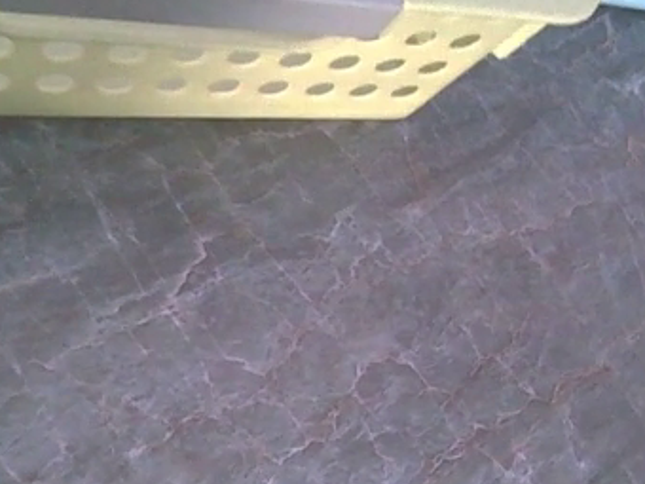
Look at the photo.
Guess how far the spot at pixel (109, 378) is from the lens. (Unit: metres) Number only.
0.191
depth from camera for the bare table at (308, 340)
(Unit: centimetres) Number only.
21.8
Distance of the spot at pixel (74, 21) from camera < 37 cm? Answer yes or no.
yes
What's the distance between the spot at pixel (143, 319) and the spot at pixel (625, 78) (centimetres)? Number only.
22.8
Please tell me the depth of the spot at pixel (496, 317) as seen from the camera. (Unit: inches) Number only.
9.8
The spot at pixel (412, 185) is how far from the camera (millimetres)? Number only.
253
